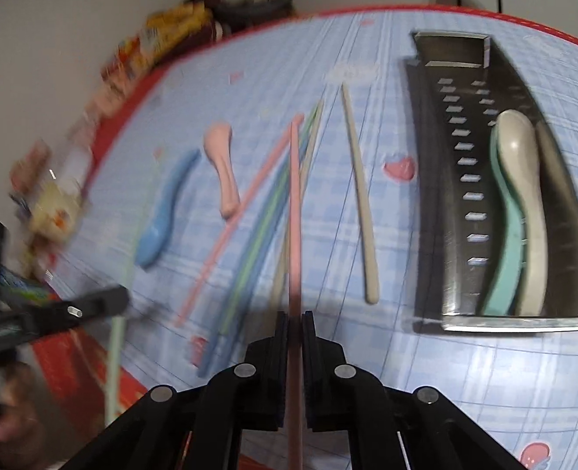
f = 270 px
- Given the single beige chopstick at <363, 203> and the surface at <169, 92>, return the one closer to the camera.
- The single beige chopstick at <363, 203>.
- Estimate the distance between the camera and the long metal tray at <483, 195>.
- 154 millimetres.
- What's the difference between how far the pink chopstick at <293, 221> is and how far the surface at <439, 298> is from the camera?
- 44 millimetres.
- Looking from the camera, how much further away is the surface at <491, 117> than the teal spoon at <503, 265>?
- 59 millimetres.
